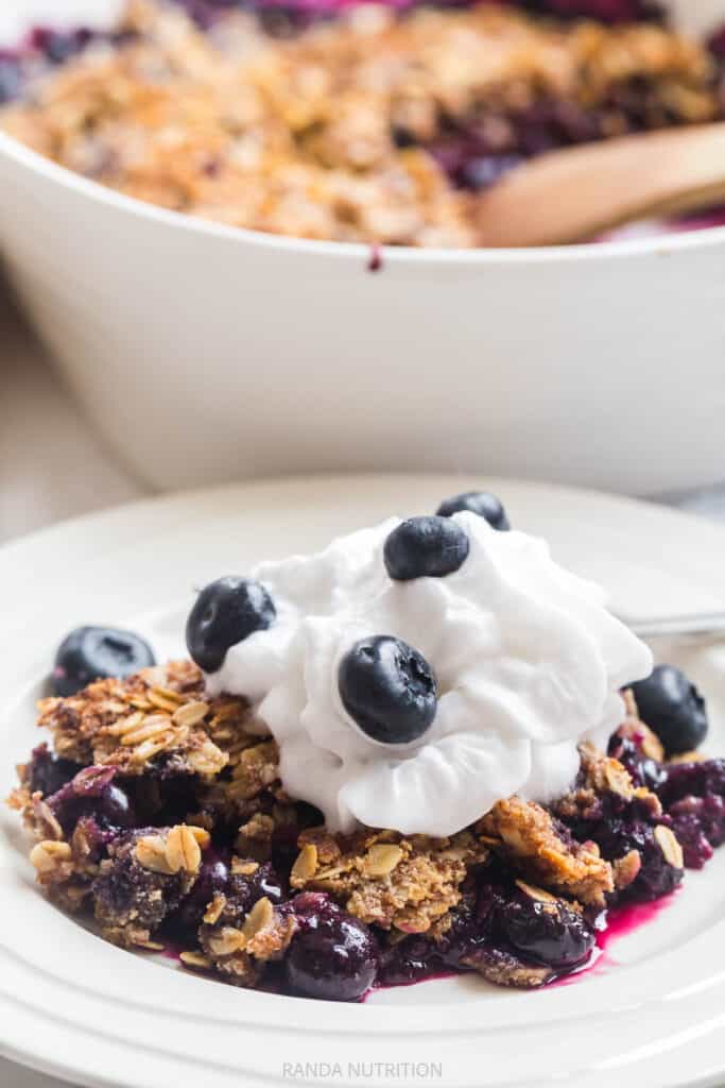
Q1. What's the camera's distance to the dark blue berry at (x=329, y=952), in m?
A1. Its depth is about 0.339 m.

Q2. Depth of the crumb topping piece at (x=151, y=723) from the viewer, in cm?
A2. Roughly 36.7 cm.

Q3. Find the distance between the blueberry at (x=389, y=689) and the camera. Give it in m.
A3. I'd estimate 0.349 m.

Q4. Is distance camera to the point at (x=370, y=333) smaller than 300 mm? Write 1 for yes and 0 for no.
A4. 0

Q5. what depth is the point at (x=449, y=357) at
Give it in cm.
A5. Roughly 44.6 cm from the viewpoint.

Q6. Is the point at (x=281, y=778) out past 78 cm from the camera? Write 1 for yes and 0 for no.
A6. 0

